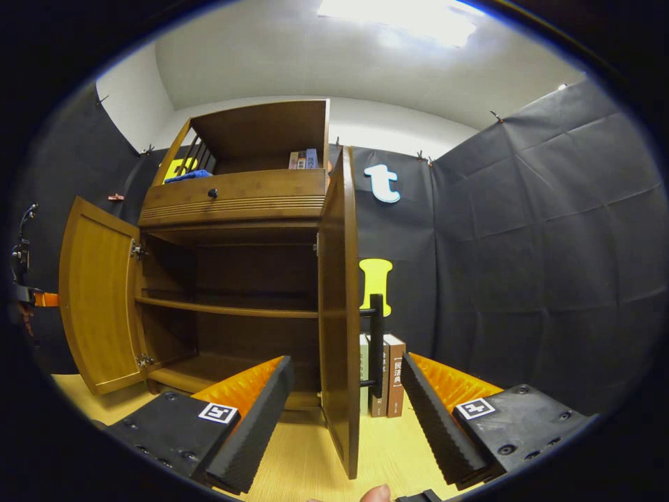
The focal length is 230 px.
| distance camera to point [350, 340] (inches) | 7 |
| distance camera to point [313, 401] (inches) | 18 |
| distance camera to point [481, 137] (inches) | 34 |
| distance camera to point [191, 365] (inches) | 22 |
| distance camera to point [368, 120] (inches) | 76 |
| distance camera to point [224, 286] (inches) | 29 |
